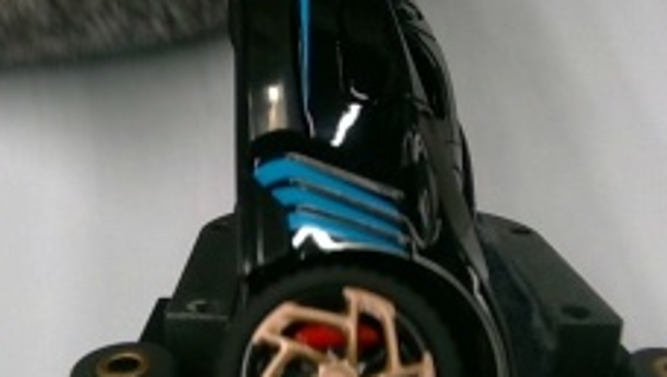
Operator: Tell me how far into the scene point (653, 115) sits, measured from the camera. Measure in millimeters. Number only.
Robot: 167
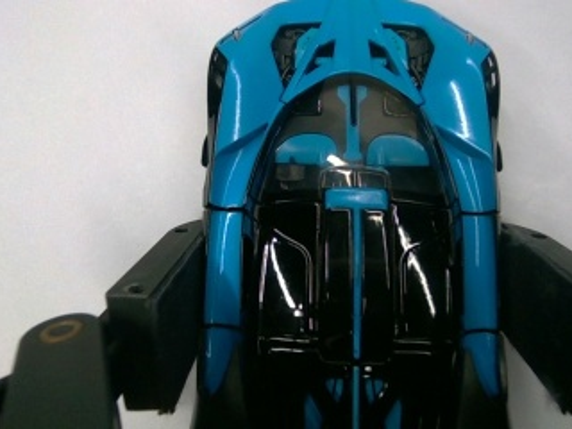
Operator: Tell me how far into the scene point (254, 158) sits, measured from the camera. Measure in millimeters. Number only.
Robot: 76
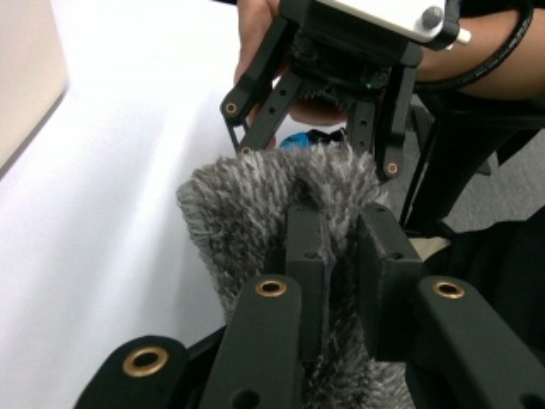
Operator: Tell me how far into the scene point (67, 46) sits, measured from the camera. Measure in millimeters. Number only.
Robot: 357
